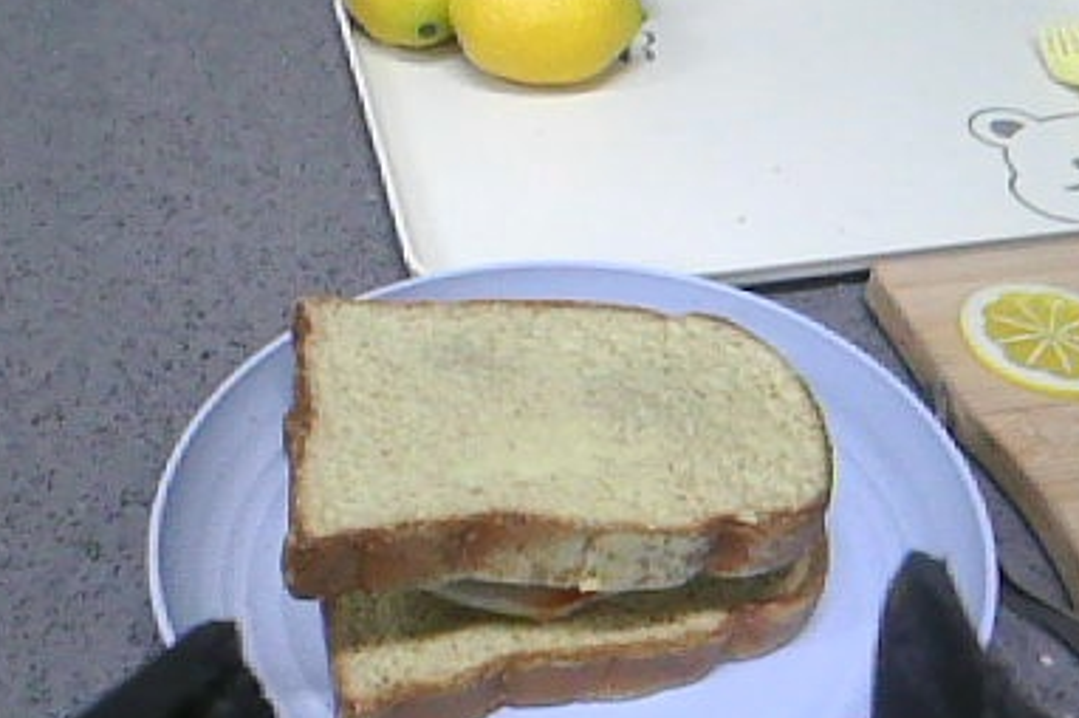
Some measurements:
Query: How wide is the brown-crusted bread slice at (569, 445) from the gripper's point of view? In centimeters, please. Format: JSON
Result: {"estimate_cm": 13.9}
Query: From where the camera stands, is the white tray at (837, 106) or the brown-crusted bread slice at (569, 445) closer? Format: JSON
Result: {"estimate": "brown-crusted bread slice"}
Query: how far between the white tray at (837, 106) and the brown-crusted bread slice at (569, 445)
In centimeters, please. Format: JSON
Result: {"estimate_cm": 31.6}
